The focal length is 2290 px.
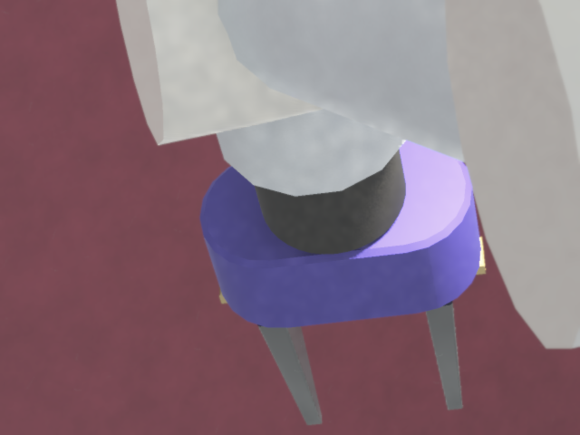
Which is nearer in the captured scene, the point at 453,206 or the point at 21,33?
the point at 453,206

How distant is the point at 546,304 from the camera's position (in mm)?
450

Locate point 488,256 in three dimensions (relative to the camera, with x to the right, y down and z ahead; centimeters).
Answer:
(27.5, 5.4, 316.6)

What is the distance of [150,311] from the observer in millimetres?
2951

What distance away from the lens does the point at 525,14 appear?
1.382ft

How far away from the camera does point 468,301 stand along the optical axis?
317.4cm

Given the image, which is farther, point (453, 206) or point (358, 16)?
point (453, 206)

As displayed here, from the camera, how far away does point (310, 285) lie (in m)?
0.802

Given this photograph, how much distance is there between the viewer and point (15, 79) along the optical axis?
9.085 ft

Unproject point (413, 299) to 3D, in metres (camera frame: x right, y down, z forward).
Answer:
(0.044, 0.029, 0.811)

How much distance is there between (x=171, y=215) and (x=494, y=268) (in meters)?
0.508

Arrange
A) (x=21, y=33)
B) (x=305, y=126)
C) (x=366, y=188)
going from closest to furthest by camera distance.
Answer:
(x=305, y=126) < (x=366, y=188) < (x=21, y=33)

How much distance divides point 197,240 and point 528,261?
2.500m

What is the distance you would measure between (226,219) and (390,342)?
2342 mm

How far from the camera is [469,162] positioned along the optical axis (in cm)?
48.7

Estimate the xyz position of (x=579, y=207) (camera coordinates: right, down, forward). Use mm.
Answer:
(52, -2, 413)

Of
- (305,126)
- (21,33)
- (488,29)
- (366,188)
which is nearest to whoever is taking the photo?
(488,29)

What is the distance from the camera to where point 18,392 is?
2901mm

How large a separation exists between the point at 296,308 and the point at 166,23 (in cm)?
18.1

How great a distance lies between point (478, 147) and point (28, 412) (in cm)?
248.1

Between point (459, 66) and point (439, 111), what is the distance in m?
0.046

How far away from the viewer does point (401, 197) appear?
789mm
